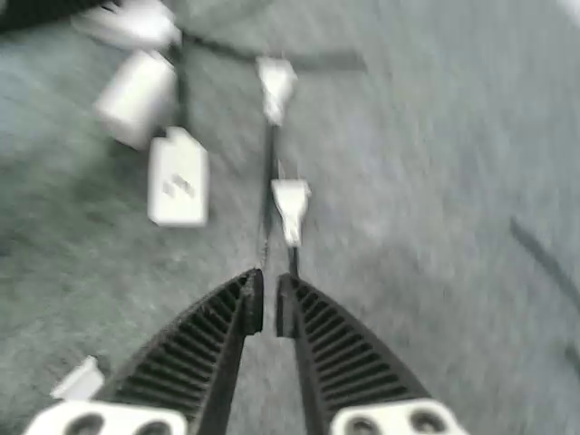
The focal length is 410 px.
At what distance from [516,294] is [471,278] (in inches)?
1.50

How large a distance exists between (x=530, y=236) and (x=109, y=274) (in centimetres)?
29.9

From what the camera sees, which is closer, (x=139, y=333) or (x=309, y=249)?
(x=139, y=333)

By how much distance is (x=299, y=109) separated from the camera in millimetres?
288

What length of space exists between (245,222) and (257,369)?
90 millimetres

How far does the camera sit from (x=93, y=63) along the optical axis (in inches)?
10.17

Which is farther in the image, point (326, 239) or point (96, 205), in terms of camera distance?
point (326, 239)

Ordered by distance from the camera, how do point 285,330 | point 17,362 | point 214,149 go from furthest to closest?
point 214,149, point 17,362, point 285,330

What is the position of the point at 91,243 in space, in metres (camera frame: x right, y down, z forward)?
(-0.120, 0.015, 0.236)

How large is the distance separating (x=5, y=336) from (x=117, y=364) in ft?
0.194

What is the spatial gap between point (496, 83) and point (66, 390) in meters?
0.372

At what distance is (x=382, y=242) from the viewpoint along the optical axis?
11.12 inches

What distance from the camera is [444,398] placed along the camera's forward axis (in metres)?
0.271

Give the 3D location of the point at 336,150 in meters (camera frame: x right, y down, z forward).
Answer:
(0.027, -0.047, 0.288)

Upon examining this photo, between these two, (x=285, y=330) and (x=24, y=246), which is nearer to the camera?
(x=285, y=330)

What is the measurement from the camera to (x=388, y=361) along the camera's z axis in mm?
90

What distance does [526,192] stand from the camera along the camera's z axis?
324 mm

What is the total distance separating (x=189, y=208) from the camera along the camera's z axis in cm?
23.3

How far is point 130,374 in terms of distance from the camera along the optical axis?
80 millimetres

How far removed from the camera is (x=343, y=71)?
30.5 cm

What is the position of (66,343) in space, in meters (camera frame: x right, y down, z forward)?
(-0.127, 0.068, 0.224)

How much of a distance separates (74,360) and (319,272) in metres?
0.148

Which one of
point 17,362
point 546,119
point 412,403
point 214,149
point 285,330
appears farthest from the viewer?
point 546,119
